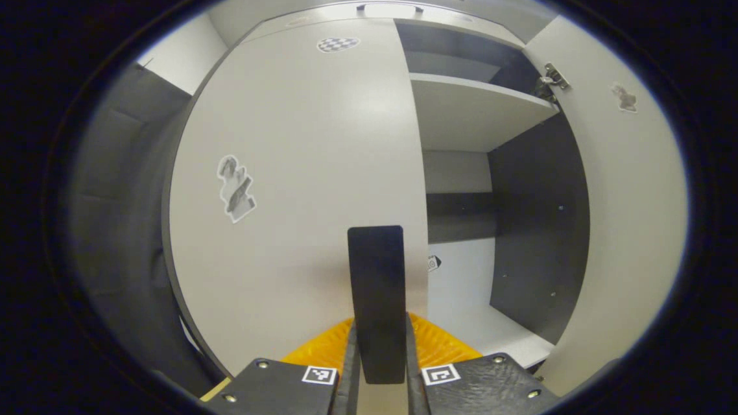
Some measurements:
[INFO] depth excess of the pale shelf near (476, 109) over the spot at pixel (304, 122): 8.4cm.
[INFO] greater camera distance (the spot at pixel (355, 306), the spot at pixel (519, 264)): The spot at pixel (519, 264).
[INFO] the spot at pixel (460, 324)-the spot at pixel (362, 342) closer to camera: The spot at pixel (362, 342).
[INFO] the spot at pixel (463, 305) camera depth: 43.8cm.
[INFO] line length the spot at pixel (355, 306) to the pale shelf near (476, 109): 32.1cm.
